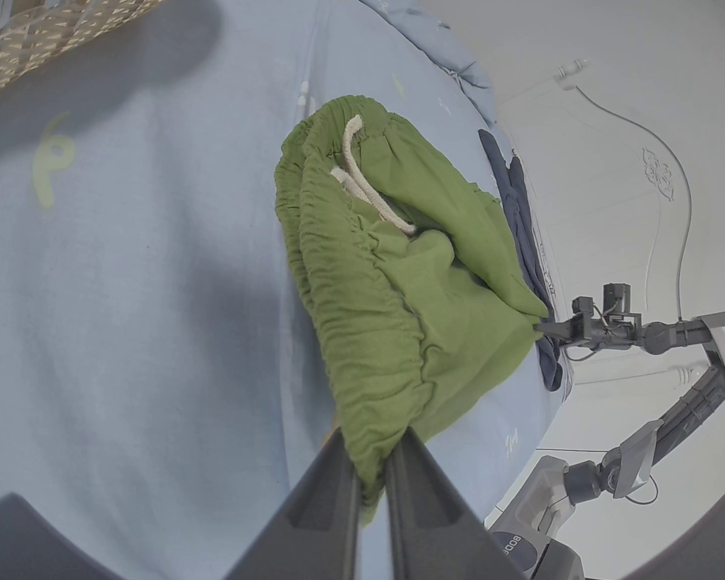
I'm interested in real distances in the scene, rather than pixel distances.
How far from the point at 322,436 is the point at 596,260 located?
1060 mm

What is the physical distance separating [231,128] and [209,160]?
31 millimetres

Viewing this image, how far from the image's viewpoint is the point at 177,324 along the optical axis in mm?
99

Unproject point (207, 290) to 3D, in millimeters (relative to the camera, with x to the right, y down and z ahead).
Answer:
(-72, 0, 111)

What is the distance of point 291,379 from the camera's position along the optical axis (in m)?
0.129

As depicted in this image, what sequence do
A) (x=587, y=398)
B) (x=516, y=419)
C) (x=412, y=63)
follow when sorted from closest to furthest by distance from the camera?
(x=516, y=419) < (x=412, y=63) < (x=587, y=398)

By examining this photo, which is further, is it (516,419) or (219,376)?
(516,419)

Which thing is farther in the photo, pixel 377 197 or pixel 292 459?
pixel 377 197

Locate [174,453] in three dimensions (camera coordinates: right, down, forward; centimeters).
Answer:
(-7.9, 6.7, 8.2)

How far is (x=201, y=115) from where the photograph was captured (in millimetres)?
122

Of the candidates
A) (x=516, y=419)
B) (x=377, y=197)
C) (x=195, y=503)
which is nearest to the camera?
(x=195, y=503)

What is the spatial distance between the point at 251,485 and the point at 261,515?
0.057 ft

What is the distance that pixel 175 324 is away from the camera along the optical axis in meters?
0.098

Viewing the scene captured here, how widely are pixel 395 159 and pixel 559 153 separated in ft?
3.826

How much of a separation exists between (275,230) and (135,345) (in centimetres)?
9.2

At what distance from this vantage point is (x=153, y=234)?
3.86 inches

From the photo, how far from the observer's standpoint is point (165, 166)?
0.345 ft

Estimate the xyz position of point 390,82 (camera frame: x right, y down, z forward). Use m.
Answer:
(0.038, -0.299, 0.313)

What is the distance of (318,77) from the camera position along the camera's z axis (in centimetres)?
20.4

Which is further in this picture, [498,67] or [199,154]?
[498,67]

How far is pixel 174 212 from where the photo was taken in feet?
0.349

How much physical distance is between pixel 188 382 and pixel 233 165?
0.117 meters

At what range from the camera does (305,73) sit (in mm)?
191
